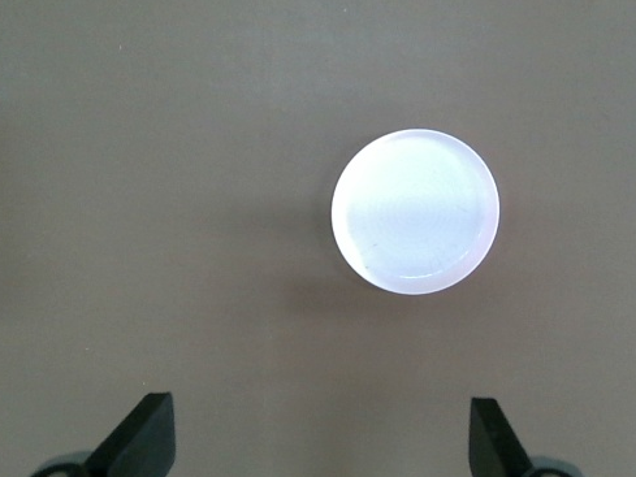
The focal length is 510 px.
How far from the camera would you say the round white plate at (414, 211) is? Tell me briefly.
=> 22.0 in or so.
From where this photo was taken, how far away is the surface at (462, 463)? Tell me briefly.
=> Depth: 24.6 in.
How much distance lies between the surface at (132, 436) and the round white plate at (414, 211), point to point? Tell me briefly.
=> ~18.2 in
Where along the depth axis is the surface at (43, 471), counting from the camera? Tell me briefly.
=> Approximately 4.6 in.
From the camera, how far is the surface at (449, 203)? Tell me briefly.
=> Close to 21.8 in.
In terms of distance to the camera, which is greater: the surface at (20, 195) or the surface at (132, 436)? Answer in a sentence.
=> I think the surface at (20, 195).
